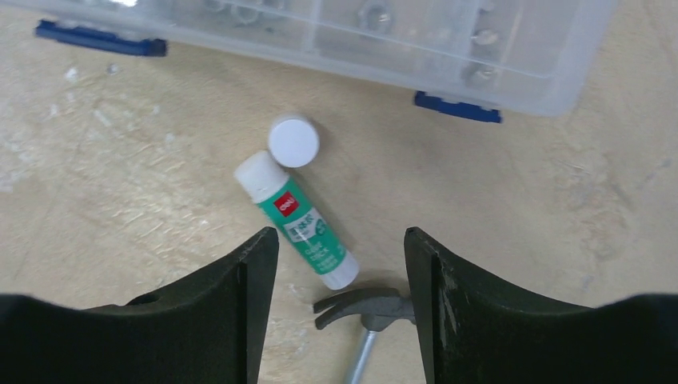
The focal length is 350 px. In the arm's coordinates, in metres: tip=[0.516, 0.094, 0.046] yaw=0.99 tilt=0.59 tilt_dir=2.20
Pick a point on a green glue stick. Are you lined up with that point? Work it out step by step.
Green glue stick: pixel (274, 191)
Where the gripper would land: (334, 244)
Error right in the picture ≈ -0.025 m
Error up in the picture ≈ 0.028 m
Picture right, in the arm's axes = (cos(yaw), sin(yaw)) = (cos(0.99), sin(0.99)) = (0.549, 0.836)
Picture up, in the arm's axes = (-sin(yaw), cos(yaw)) = (-0.836, 0.549)
Move = error right * picture right + error up * picture up = -0.025 * (0.549, 0.836) + 0.028 * (-0.836, 0.549) = (-0.037, -0.006) m
Target = tip + move = (0.516, 0.094) + (-0.037, -0.006) = (0.479, 0.088) m
Distance to move = sqrt((-0.037)^2 + (-0.006)^2) = 0.037 m
Lined up (within 0.02 m)? 0.037 >= 0.02, so no
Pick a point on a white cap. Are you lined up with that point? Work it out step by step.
White cap: pixel (293, 136)
Where the gripper would land: (334, 244)
Error right in the picture ≈ -0.017 m
Error up in the picture ≈ 0.051 m
Picture right, in the arm's axes = (cos(yaw), sin(yaw)) = (cos(0.99), sin(0.99)) = (0.549, 0.836)
Picture up, in the arm's axes = (-sin(yaw), cos(yaw)) = (-0.836, 0.549)
Move = error right * picture right + error up * picture up = -0.017 * (0.549, 0.836) + 0.051 * (-0.836, 0.549) = (-0.052, 0.014) m
Target = tip + move = (0.516, 0.094) + (-0.052, 0.014) = (0.464, 0.108) m
Distance to move = sqrt((-0.052)^2 + 0.014^2) = 0.054 m
Lined up (within 0.02 m)? 0.054 >= 0.02, so no
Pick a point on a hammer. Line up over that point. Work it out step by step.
Hammer: pixel (380, 304)
Where the gripper would land: (334, 244)
Error right in the picture ≈ 0.026 m
Error up in the picture ≈ -0.039 m
Picture right, in the arm's axes = (cos(yaw), sin(yaw)) = (cos(0.99), sin(0.99)) = (0.549, 0.836)
Picture up, in the arm's axes = (-sin(yaw), cos(yaw)) = (-0.836, 0.549)
Move = error right * picture right + error up * picture up = 0.026 * (0.549, 0.836) + (-0.039) * (-0.836, 0.549) = (0.047, 0.000) m
Target = tip + move = (0.516, 0.094) + (0.047, 0.000) = (0.563, 0.094) m
Distance to move = sqrt(0.047^2 + 0.000^2) = 0.047 m
Already lined up (within 0.02 m)? 0.047 >= 0.02, so no
